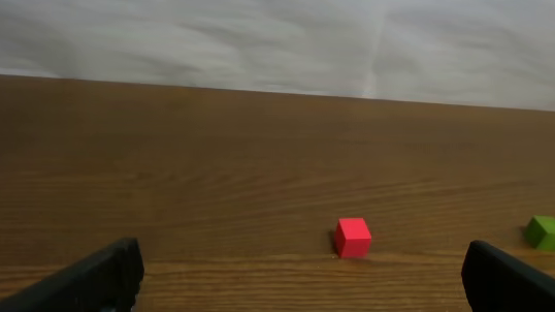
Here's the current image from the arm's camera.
I'm about to grab the pink-red cube at 354,238. How wide is it?
=> 3.5cm
Checking: how far is the pink-red cube at 354,238 from the green cube at 545,231?
=> Just about 22.0cm.
